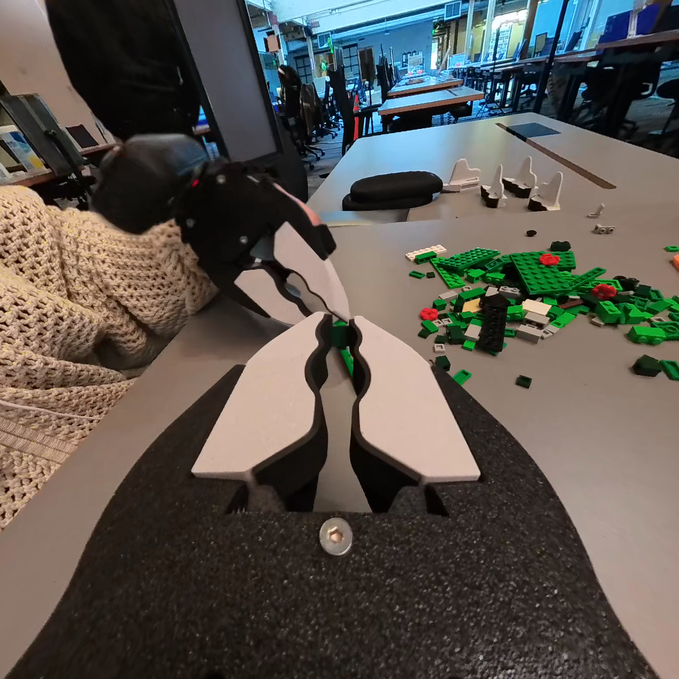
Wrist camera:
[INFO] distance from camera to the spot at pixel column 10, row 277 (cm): 22.5
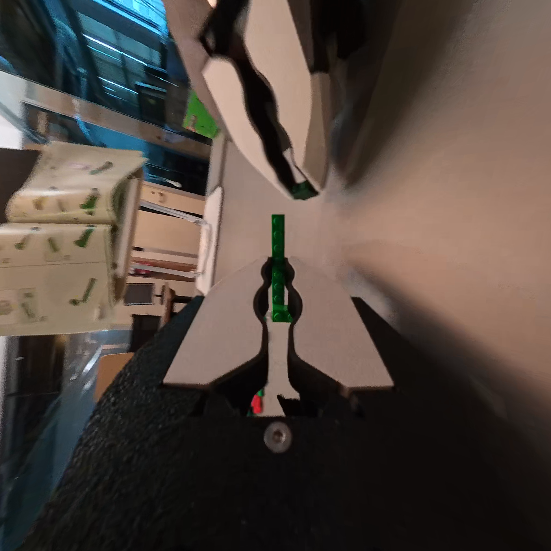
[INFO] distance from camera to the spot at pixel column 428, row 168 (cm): 10.2
